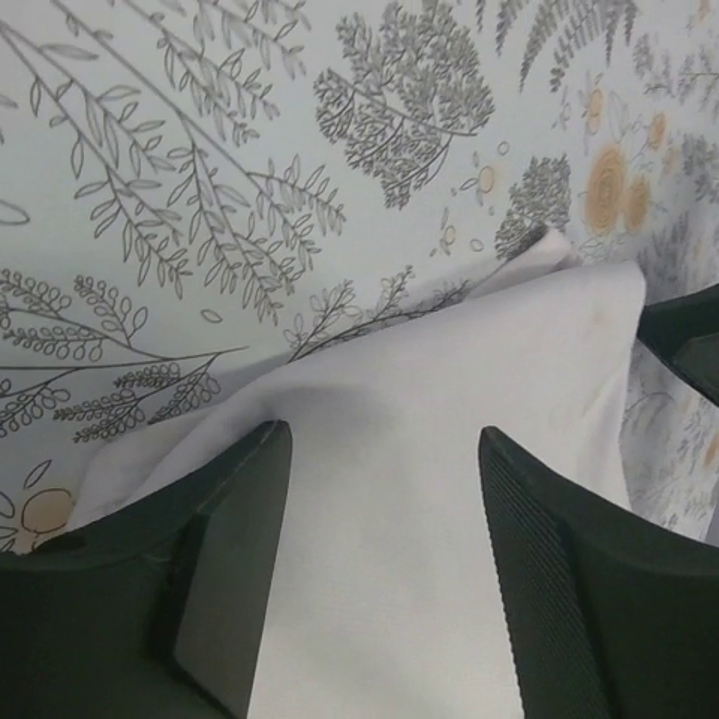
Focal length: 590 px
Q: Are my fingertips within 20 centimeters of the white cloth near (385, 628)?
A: Yes.
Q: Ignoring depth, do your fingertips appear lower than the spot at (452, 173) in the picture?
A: Yes.
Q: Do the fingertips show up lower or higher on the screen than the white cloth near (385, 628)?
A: Higher.
